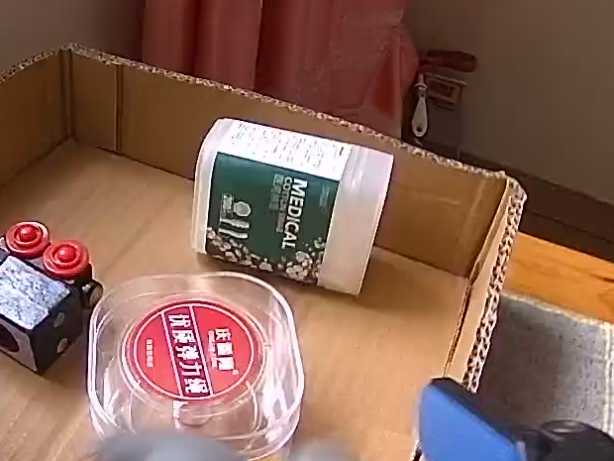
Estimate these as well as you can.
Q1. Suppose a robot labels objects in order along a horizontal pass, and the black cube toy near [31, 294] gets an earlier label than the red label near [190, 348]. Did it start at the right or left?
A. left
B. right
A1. A. left

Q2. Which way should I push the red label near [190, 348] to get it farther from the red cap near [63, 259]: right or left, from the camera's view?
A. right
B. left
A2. A. right

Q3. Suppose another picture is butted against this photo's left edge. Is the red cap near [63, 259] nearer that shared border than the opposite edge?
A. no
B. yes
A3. B. yes

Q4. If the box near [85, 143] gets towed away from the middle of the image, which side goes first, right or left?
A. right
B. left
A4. B. left

